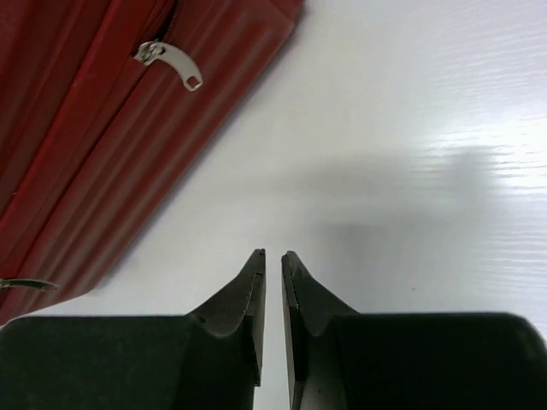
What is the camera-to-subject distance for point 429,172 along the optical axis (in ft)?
0.722

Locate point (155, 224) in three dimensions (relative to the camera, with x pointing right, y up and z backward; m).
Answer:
(-0.129, -0.016, -0.349)

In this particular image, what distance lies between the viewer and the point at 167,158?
261 millimetres

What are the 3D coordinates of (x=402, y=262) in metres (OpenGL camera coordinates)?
(0.086, -0.037, -0.233)

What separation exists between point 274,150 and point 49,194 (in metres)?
0.160

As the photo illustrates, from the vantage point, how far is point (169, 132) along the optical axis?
0.237 m

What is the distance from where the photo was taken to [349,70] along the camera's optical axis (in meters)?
0.240

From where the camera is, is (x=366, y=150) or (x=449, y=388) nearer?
(x=449, y=388)

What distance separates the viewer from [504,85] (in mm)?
196

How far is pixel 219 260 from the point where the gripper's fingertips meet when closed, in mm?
173

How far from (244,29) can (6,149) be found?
14.8 centimetres

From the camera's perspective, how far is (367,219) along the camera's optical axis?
0.795 feet

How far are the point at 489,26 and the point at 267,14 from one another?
0.133 meters

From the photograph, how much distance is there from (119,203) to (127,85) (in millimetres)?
120

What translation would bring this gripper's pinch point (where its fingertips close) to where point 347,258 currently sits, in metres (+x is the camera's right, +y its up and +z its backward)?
(0.054, -0.015, -0.104)

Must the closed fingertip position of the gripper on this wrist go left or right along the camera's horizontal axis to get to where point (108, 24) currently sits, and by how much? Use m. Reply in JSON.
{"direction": "left", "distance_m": 0.074}

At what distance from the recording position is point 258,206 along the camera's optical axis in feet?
0.939

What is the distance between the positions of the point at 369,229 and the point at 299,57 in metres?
0.141

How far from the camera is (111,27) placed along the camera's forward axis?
0.150m

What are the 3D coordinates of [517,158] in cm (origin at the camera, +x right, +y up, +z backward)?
(14.1, 3.0, -19.6)

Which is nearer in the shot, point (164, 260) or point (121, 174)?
point (121, 174)

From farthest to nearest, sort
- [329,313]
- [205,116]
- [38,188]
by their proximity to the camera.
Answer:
[205,116] → [38,188] → [329,313]

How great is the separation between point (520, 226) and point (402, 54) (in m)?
0.132

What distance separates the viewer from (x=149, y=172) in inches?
10.25

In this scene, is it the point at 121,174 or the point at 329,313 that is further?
the point at 121,174

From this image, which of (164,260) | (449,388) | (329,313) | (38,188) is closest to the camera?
(449,388)

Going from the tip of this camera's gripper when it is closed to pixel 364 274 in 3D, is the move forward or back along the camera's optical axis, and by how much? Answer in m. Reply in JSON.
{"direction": "forward", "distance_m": 0.098}
